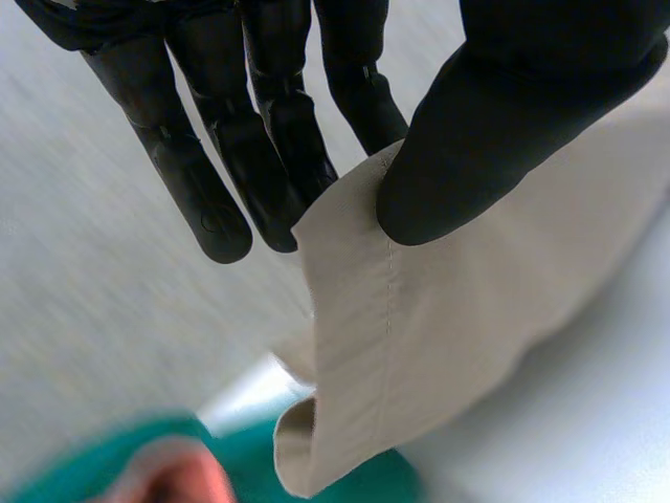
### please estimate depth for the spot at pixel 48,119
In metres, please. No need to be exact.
0.53 metres

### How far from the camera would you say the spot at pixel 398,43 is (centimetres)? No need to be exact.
74 centimetres

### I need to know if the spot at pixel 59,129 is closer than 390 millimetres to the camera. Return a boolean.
False

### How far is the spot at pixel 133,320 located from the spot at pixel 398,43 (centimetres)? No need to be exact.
64 centimetres

